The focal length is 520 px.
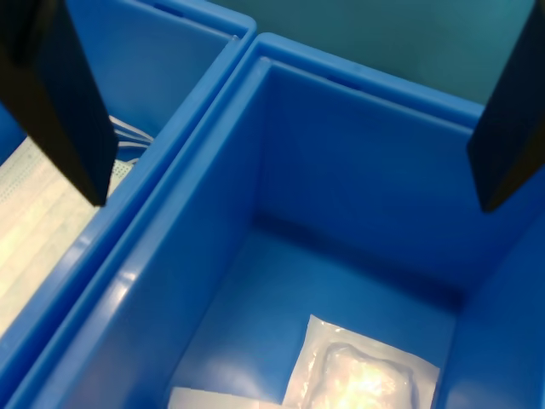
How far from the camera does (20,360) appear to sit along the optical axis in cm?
14.7

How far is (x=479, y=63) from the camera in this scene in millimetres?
375

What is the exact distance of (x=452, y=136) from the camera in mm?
218

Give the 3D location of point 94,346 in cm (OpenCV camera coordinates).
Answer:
(-5.4, 4.2, 15.7)

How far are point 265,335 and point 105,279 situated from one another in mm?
129

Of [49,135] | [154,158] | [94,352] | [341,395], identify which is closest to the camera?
[49,135]

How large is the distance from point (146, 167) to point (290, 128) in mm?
88

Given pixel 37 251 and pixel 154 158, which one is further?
pixel 37 251

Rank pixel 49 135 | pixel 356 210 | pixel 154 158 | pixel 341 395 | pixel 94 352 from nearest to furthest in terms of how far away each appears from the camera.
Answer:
pixel 49 135
pixel 94 352
pixel 154 158
pixel 341 395
pixel 356 210

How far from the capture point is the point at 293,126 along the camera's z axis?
0.819ft

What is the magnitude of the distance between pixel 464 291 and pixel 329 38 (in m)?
0.216

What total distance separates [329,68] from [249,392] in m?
0.156

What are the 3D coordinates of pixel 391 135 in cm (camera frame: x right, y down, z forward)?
(5.1, -3.0, 23.0)

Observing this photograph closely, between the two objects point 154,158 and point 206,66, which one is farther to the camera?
point 206,66

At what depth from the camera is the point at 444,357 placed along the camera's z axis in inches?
11.01

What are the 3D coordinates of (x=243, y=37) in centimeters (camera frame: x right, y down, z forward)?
(-1.4, -7.3, 23.1)

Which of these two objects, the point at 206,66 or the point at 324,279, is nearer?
the point at 206,66

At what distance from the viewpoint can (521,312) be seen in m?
0.210

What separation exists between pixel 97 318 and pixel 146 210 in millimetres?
38

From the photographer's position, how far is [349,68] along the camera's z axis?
21.8 cm

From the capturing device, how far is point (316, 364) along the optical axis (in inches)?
10.46

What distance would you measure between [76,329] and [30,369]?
0.016m

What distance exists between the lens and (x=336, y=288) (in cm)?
29.9
